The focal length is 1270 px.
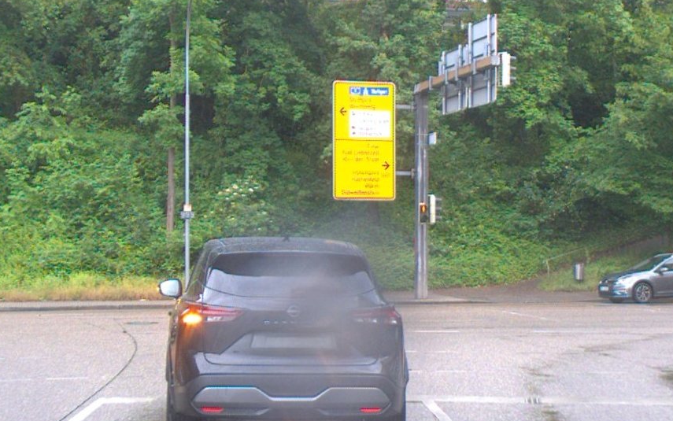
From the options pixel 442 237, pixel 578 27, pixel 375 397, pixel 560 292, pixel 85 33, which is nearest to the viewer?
pixel 375 397

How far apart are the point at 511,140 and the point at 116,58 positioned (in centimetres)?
1599

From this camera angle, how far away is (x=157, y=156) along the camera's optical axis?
1868 inches

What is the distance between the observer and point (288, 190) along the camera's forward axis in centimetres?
4880

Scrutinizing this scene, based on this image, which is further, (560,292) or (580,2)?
(580,2)

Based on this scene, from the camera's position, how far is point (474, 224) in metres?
47.6

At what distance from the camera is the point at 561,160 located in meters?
48.3

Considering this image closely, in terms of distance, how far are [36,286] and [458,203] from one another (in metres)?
16.5

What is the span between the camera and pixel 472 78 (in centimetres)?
3672

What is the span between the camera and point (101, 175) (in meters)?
44.0

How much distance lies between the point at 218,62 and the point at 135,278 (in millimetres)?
7356

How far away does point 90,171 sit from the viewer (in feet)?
143

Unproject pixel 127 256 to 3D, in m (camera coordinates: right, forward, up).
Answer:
(-7.01, 42.47, -1.47)

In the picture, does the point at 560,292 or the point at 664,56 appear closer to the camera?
the point at 560,292

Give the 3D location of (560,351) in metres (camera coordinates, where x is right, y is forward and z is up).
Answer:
(3.66, 20.74, -2.20)

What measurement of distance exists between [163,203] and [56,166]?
395cm

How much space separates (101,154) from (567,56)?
72.9ft

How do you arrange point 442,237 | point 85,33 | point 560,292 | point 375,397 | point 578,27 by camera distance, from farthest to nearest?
point 85,33 → point 578,27 → point 442,237 → point 560,292 → point 375,397

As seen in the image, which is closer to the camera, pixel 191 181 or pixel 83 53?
pixel 191 181

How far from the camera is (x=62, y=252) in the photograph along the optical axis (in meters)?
42.2

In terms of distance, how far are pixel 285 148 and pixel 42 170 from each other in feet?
37.4

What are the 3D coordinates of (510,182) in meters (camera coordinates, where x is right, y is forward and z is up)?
(6.72, 49.24, 1.04)

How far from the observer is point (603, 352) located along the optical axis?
20.5 m
